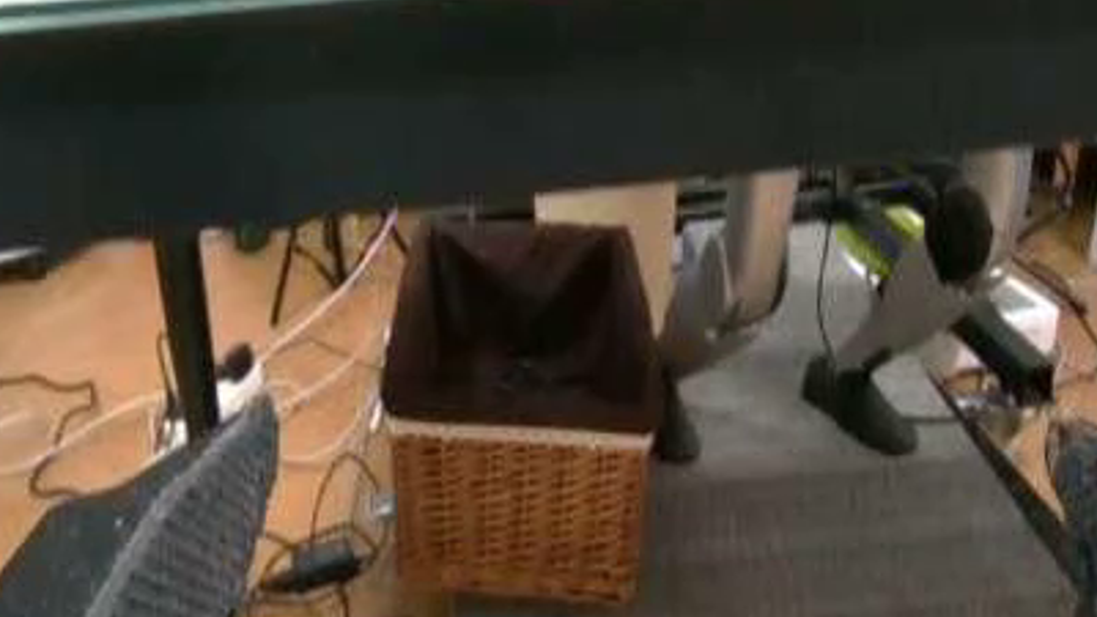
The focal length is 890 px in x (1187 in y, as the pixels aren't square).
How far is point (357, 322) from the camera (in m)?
1.945
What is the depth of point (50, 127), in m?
0.202
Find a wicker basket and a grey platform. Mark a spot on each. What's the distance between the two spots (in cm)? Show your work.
Wicker basket: at (533, 514), depth ≈ 103.1 cm
Grey platform: at (826, 577), depth ≈ 110.5 cm
Difference across the image ≈ 37.0 cm
Depth difference = 110.5 - 103.1 = 7.4 cm
Distance = √(difference across the image² + depth difference²) = √(37.0² + 7.4²) = 37.7 cm
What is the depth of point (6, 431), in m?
1.690
